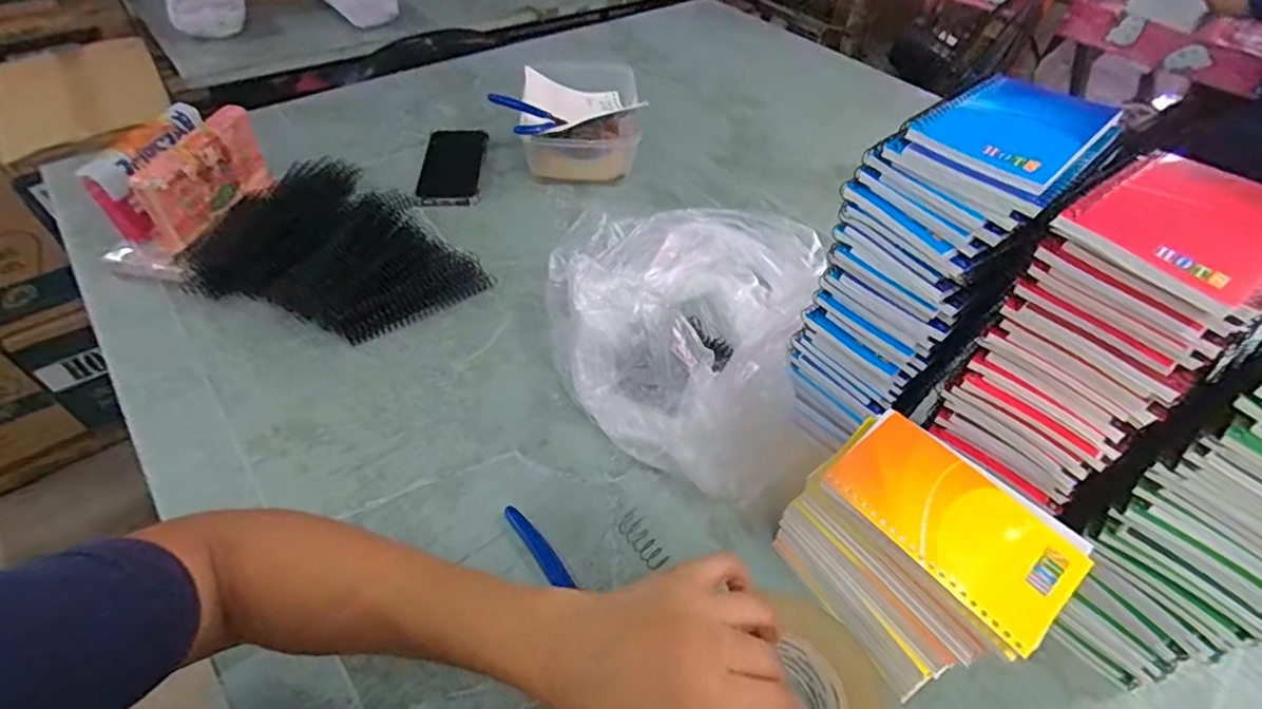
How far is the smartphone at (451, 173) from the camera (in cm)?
79.6
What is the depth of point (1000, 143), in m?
0.36
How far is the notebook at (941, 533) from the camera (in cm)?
34.5
